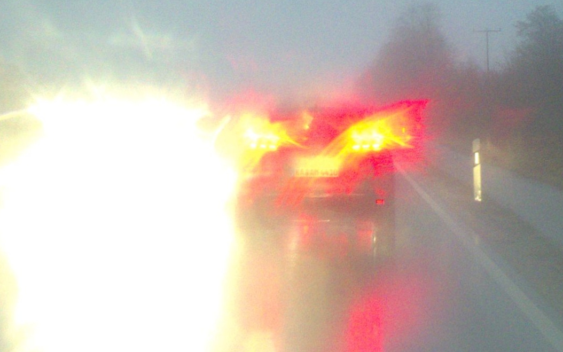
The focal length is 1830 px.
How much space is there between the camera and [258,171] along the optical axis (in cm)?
1891

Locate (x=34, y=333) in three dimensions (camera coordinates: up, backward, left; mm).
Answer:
(-981, -11593, 1546)

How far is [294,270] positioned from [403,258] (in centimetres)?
114

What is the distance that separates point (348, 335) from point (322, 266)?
75 cm

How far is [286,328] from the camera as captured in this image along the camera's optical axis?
18878mm

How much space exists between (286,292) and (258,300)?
0.30 metres

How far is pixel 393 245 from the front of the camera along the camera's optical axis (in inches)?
741

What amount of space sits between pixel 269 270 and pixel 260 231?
41 centimetres

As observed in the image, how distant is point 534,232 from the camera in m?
24.9

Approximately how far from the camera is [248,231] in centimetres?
1888

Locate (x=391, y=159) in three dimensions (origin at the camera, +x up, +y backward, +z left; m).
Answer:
(0.16, -18.86, -1.14)

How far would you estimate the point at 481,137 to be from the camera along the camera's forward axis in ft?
102

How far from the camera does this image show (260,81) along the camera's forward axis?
18.6m

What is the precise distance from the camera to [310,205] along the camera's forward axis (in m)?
18.8

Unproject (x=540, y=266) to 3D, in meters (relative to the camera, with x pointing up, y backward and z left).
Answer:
(-0.94, -19.01, -2.70)

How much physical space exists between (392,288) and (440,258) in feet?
2.05

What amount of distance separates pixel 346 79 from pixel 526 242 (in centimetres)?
418

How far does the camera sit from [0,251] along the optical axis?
3154 cm
